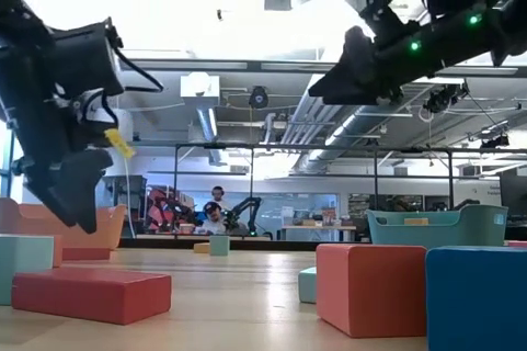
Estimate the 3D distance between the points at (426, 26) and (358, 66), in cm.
10.5
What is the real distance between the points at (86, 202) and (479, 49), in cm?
47.0
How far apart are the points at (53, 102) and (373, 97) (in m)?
0.404
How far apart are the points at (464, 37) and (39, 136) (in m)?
0.470
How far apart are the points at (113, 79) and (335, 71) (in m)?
0.268
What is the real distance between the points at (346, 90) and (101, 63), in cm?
28.4
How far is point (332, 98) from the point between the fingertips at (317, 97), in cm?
2.7
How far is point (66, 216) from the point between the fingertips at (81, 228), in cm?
3.1
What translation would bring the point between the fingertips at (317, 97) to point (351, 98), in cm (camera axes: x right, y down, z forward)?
4.8, 0.2, 0.0
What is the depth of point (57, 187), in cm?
34.9
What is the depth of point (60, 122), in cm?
40.1
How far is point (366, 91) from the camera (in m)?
0.497
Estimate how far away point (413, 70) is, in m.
0.422
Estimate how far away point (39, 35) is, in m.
0.375
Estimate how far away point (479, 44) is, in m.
0.385
